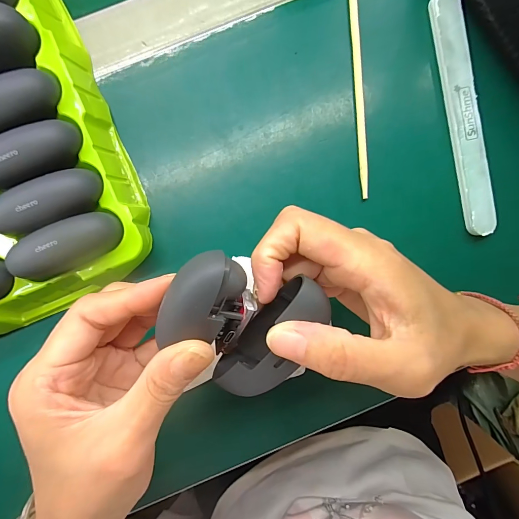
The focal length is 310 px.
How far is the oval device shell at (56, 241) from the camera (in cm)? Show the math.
Opposite edges: (6, 267), (123, 228)
True size: about 7.2 cm
Size in pixels = sqrt((123 - 6)^2 + (267 - 228)^2) = 123 px
Depth = focal length * true size / size in pixels = 310 * 7.2 / 123 = 18.1 cm
